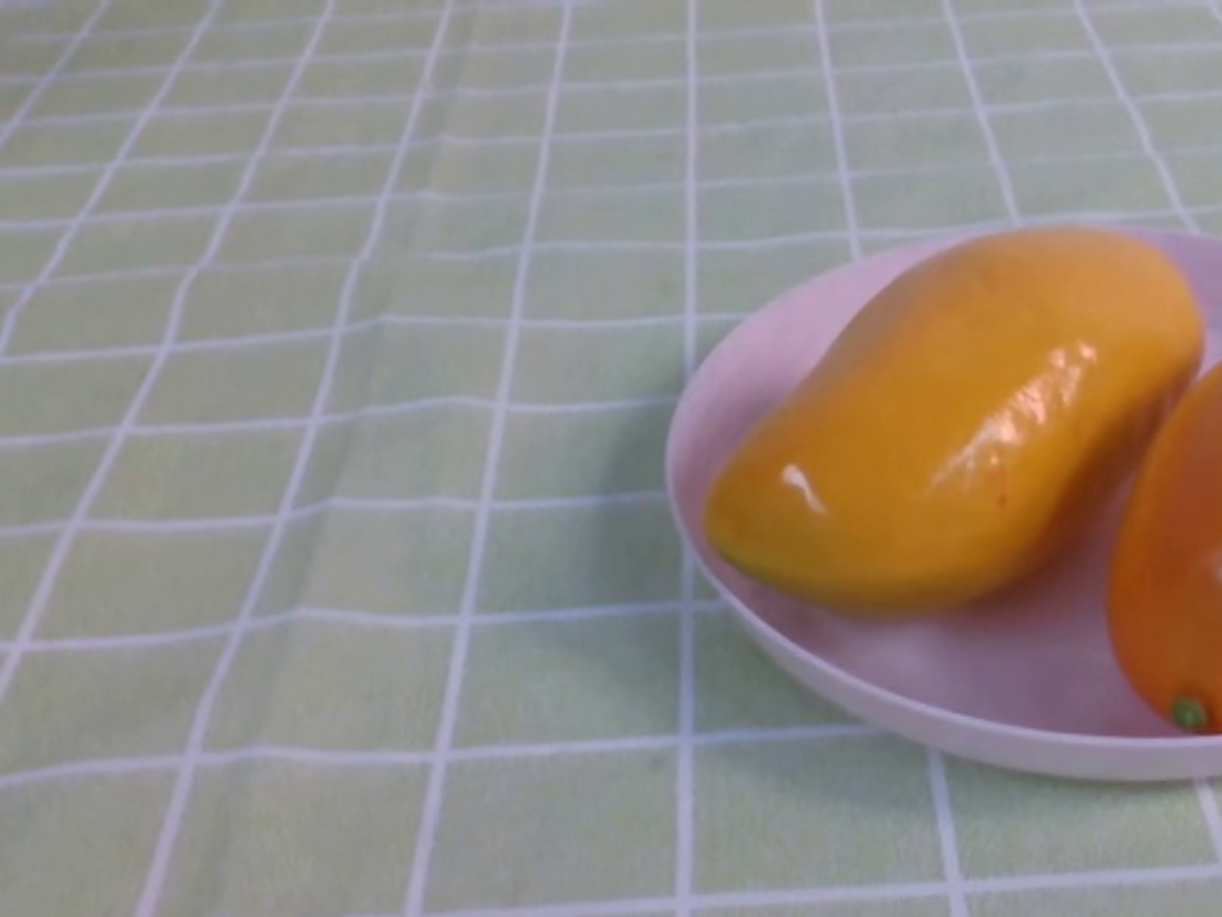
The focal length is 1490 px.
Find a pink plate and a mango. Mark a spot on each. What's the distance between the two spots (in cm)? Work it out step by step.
Pink plate: at (1010, 682), depth ≈ 29.0 cm
Mango: at (987, 397), depth ≈ 27.7 cm
Difference across the image ≈ 5.4 cm
Depth difference = 29.0 − 27.7 = 1.3 cm
Total distance = √(difference across the image² + depth difference²) = √(5.4² + 1.3²) = 5.6 cm
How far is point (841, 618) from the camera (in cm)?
30.0
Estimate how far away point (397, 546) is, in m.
0.33
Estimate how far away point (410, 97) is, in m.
0.51
